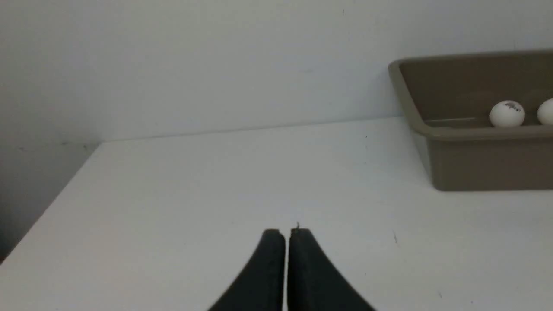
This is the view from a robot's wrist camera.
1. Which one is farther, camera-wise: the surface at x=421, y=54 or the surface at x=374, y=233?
The surface at x=421, y=54.
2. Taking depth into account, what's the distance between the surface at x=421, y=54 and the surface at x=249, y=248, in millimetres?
358mm.
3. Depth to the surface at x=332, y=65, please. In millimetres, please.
549mm.
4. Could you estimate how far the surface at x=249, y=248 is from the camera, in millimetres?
395mm.
